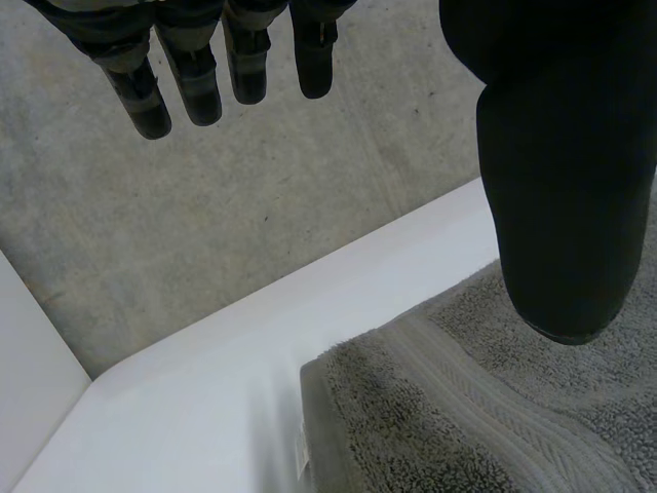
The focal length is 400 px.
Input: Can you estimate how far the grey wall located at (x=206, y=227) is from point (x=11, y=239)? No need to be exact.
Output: Best guess: 10 inches.
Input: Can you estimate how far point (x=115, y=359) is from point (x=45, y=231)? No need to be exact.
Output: Best guess: 8 inches.
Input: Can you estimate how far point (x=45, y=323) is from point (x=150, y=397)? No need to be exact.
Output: Best guess: 9 inches.
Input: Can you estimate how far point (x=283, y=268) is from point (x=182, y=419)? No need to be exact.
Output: Best guess: 12 inches.
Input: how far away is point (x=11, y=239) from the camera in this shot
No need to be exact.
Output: About 22 inches from the camera.
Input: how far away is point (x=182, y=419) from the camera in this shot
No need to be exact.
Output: Looks like 16 inches.
